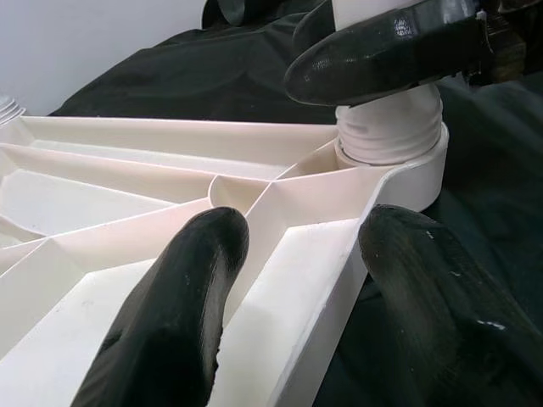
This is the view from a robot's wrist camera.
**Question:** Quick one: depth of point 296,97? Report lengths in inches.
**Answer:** around 5.6 inches

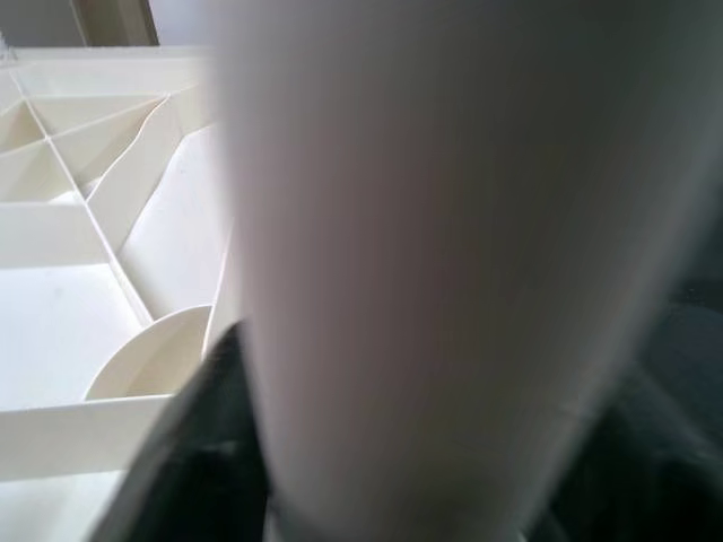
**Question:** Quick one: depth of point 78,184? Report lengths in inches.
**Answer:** around 11.2 inches

